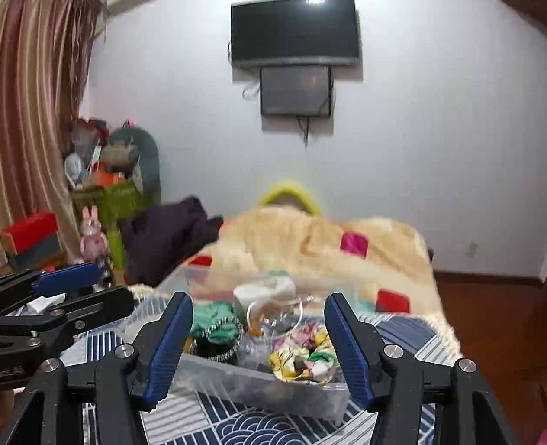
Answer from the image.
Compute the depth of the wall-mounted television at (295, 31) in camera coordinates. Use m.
1.21

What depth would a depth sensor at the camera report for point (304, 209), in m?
1.61

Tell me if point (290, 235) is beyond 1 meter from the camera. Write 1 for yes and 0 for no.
0

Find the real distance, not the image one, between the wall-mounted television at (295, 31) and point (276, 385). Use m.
1.58

